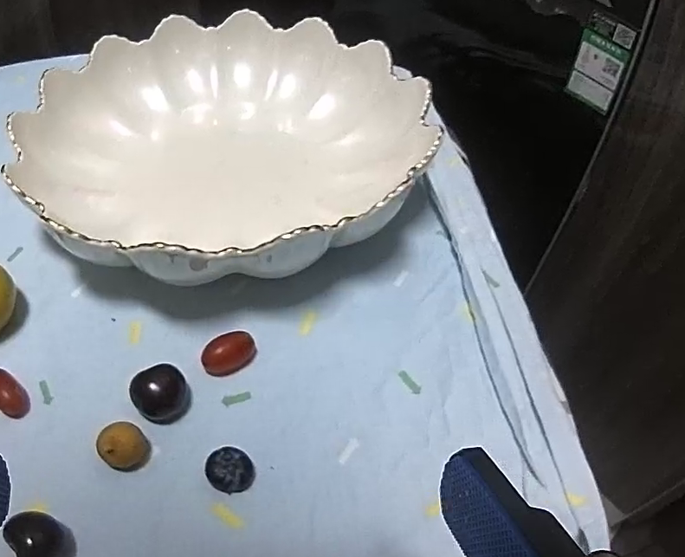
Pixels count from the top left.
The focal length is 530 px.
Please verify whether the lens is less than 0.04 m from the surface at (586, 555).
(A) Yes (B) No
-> (B)
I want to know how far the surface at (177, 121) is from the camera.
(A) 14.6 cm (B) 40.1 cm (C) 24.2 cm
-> (B)
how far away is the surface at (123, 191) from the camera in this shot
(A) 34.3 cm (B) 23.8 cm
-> (A)
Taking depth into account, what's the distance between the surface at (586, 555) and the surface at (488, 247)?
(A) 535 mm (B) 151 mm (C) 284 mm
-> (C)
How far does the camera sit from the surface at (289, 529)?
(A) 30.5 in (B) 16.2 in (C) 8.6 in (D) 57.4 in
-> (C)
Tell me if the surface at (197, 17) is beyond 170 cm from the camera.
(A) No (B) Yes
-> (A)
